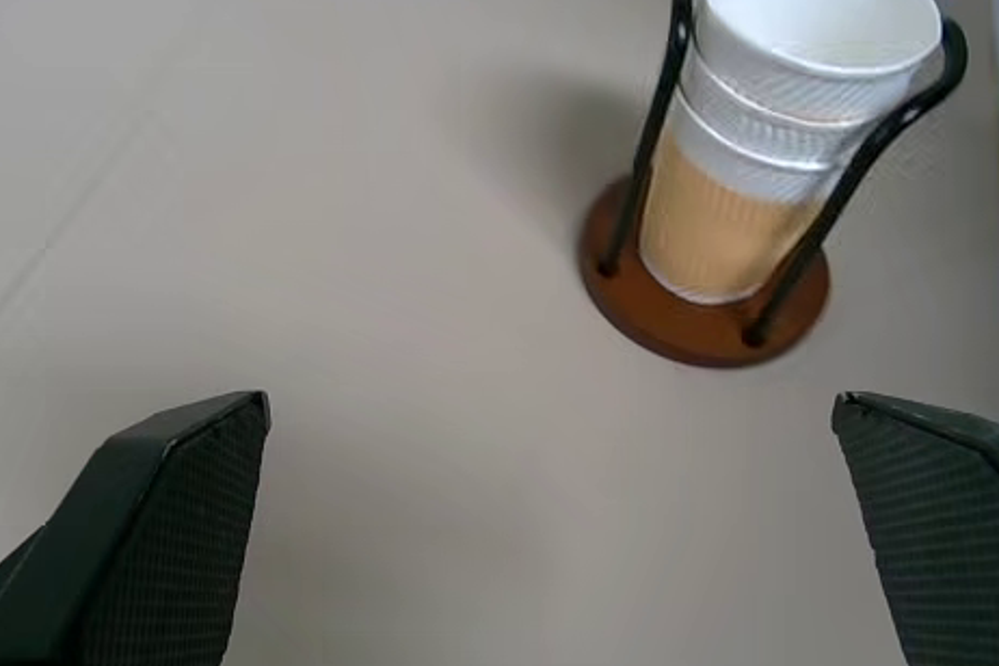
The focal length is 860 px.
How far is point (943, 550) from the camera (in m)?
0.08
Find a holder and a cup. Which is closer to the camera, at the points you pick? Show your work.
Holder: at (747, 331), depth ~ 33.8 cm
Cup: at (727, 210), depth ~ 29.6 cm
Depths: 29.6 < 33.8
Answer: cup
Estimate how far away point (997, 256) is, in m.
0.38
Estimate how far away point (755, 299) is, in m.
0.35
